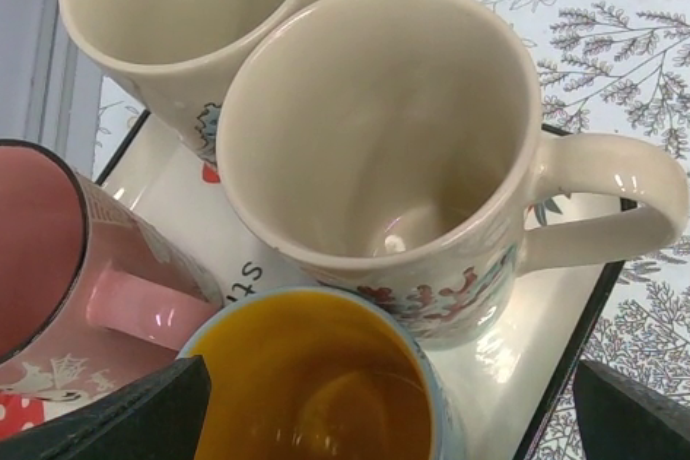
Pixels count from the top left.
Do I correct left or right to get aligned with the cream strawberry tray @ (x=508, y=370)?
From what I can see, right.
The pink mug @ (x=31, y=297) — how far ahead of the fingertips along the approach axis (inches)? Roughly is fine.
3 inches forward.
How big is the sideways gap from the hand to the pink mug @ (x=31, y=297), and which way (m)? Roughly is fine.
Estimate: 0.15 metres to the left.
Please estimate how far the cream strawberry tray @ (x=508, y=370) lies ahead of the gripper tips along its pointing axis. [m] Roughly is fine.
0.07 metres more.
